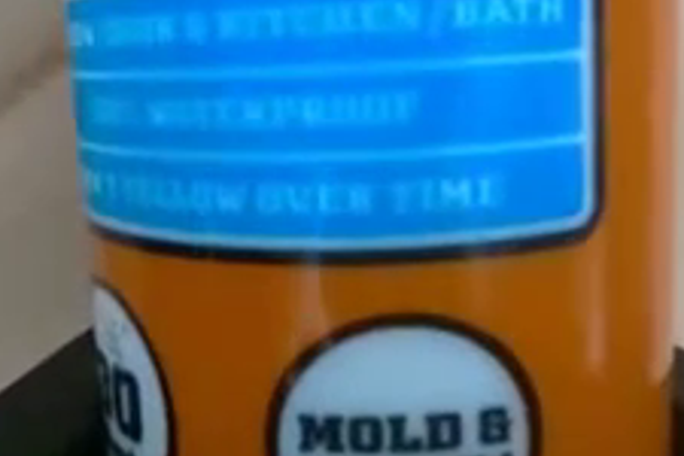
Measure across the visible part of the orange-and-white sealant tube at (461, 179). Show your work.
Actual size ~ 4.4 cm
Endpoints: (83, 179), (670, 179)
Apparent size = 670 - 83 = 587 px
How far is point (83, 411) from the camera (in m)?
0.08
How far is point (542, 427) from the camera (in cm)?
6.7
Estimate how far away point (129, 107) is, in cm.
7.0
